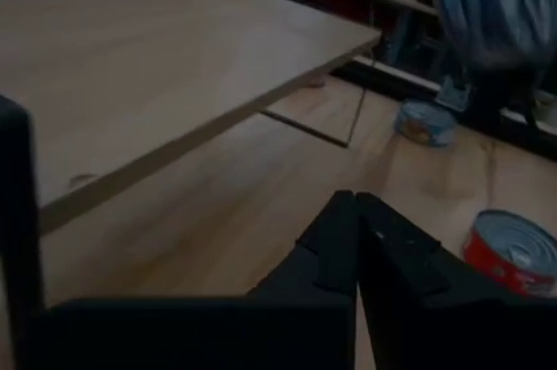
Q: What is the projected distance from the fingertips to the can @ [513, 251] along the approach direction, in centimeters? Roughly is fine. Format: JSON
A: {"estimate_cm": 21}
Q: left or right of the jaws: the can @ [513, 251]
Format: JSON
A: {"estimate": "right"}
